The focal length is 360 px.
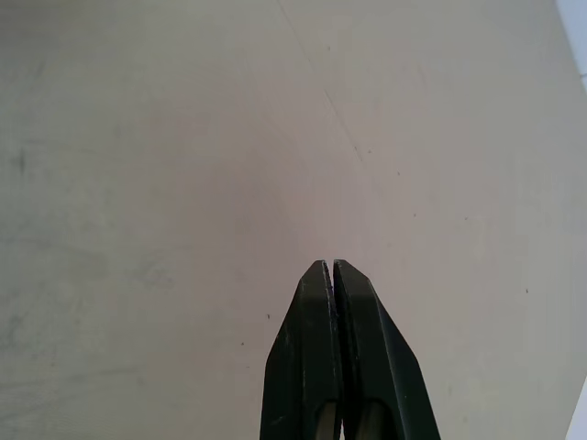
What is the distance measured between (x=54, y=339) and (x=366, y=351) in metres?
0.110

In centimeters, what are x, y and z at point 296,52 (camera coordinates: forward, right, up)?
(19.2, 0.4, 8.9)

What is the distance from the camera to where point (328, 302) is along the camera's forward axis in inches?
3.06

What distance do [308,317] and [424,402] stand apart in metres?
0.026

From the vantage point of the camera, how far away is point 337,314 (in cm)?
8.0

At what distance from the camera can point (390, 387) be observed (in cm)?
6.1

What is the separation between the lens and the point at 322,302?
0.253 feet

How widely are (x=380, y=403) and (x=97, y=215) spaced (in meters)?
0.119

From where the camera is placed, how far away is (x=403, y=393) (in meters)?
0.062

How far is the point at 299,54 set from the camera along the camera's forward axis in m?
0.193

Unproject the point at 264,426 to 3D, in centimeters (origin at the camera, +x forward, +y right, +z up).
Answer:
(6.1, -0.4, -3.6)

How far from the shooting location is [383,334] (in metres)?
0.071

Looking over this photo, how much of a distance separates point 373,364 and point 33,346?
0.115 metres

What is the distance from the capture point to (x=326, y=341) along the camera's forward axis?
0.069 m

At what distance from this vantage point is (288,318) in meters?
0.077

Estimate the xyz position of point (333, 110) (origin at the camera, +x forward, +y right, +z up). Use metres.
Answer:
(0.199, 0.024, 0.060)

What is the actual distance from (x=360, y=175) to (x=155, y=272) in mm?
119
